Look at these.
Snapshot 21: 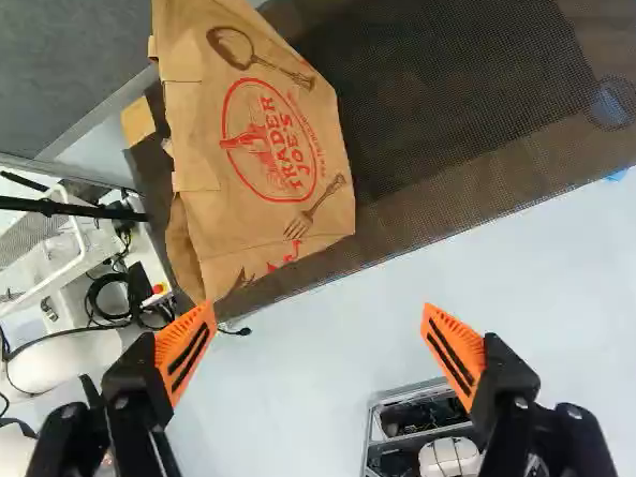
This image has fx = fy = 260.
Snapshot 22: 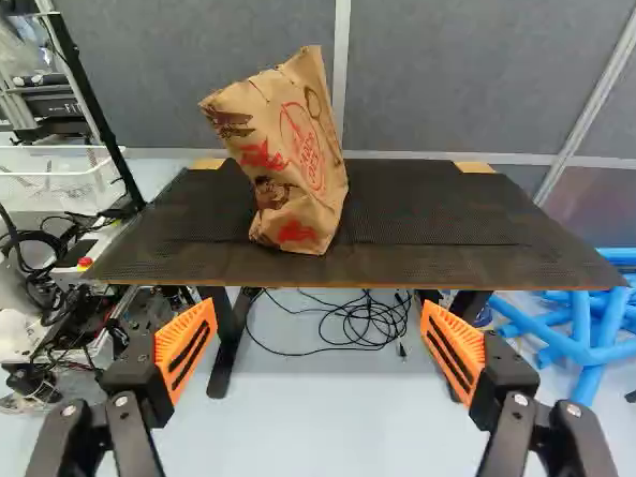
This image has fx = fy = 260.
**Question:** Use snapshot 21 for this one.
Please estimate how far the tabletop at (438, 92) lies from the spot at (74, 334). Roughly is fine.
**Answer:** 975 mm

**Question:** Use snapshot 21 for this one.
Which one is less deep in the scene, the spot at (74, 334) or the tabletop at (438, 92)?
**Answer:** the tabletop at (438, 92)

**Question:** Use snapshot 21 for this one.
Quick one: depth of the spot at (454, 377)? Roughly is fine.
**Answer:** 132 mm

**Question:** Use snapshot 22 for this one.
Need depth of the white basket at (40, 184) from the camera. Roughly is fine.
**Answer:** 661 mm

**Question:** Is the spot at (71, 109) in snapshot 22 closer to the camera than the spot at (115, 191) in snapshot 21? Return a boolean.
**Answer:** false

